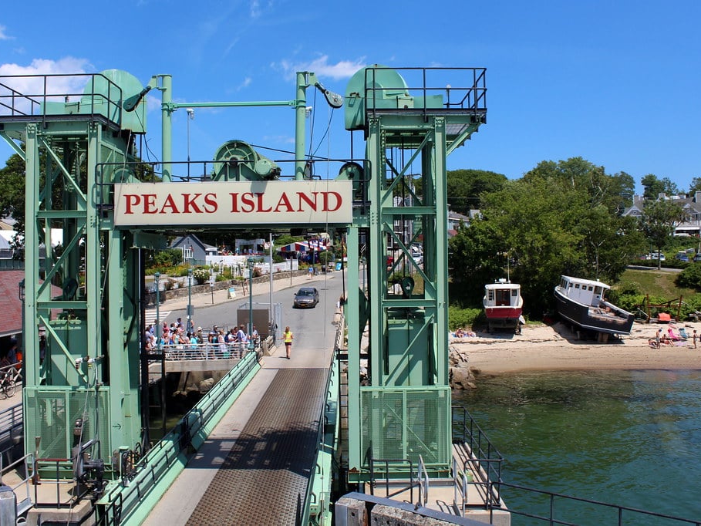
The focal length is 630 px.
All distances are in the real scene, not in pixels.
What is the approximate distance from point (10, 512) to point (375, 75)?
1087 cm

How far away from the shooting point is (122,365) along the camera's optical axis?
559 inches

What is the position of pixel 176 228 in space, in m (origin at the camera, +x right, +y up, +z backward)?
(-3.80, 0.75, -13.76)

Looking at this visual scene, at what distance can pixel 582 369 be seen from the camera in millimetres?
41507

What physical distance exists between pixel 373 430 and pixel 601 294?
40.0 metres

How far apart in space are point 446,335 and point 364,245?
5291 millimetres

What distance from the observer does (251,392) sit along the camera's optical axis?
22070mm

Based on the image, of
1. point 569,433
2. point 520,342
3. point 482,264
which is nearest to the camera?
point 569,433

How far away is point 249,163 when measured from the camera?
13.8 meters

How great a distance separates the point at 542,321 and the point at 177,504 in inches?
1745

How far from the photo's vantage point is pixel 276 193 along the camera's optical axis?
44.2ft

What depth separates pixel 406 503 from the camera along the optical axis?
8021 millimetres

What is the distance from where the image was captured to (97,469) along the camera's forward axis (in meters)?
11.7

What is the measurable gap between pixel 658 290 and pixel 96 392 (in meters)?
55.8

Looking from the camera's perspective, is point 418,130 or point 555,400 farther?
point 555,400

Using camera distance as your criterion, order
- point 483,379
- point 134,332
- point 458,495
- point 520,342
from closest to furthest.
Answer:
1. point 458,495
2. point 134,332
3. point 483,379
4. point 520,342

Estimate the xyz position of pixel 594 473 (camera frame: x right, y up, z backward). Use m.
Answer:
(8.42, -7.26, -21.91)

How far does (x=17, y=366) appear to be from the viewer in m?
22.4

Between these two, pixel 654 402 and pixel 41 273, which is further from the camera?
pixel 654 402

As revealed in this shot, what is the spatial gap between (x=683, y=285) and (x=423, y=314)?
53.0m

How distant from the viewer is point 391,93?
14455 mm

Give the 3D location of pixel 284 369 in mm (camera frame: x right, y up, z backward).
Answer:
(-2801, -4507, -26629)

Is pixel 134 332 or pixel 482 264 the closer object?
pixel 134 332
